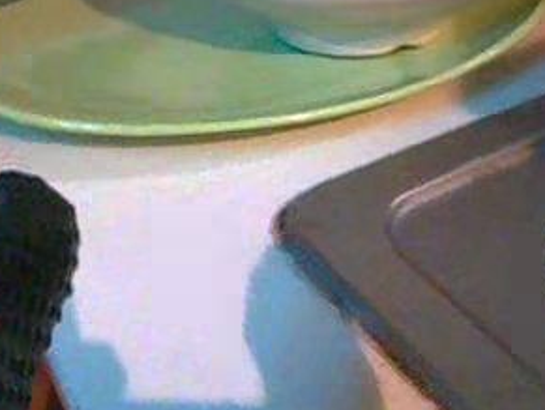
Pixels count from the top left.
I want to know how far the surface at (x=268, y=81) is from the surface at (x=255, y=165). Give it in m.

Straight line: 0.041 m.

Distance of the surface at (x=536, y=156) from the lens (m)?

0.218 m.

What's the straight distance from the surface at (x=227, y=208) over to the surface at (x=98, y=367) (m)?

About 0.059 m apart.

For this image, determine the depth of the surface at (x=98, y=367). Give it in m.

Close to 0.172 m.

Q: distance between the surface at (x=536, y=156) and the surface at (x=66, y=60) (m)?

I'd say 0.171 m.

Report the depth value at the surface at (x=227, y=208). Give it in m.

Close to 0.211 m.

